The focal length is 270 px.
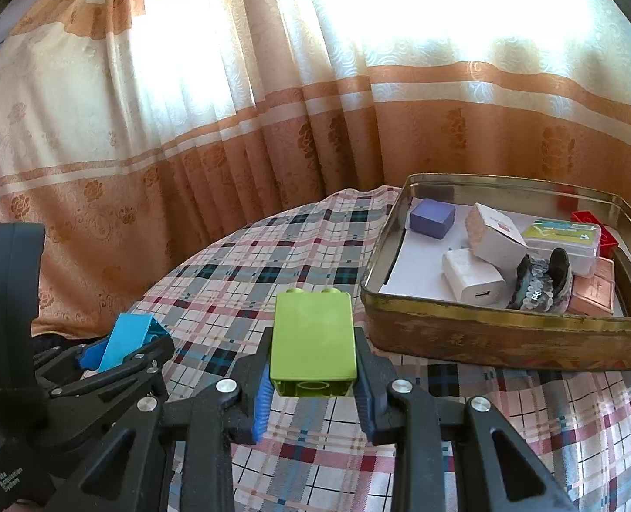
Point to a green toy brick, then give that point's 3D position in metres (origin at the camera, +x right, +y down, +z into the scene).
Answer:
[313, 341], at (-0.001, 0.031, 0.096)

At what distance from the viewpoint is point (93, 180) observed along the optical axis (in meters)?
0.71

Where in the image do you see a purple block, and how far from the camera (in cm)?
(432,217), 24.6 cm

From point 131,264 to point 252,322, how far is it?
3.167 ft

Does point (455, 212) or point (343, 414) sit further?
point (455, 212)

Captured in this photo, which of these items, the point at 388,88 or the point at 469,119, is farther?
the point at 388,88

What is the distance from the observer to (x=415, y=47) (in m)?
0.33

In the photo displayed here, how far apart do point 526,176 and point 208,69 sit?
31.53 inches

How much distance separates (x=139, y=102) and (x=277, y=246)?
109.9cm

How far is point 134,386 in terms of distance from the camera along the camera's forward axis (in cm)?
9.5

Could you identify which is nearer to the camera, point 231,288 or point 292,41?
point 231,288

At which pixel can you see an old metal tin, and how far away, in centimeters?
(504, 336), 11.4 centimeters

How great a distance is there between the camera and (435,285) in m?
0.20

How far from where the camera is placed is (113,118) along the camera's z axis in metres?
0.76

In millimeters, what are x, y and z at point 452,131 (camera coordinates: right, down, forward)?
(237, -217, 383)

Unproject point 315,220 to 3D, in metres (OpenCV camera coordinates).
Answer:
(0.000, -0.044, 0.337)

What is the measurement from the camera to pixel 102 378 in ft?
0.31

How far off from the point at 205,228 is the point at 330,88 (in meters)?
0.84

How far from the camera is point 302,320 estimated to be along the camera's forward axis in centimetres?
10.1

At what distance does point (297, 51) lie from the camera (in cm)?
41.9
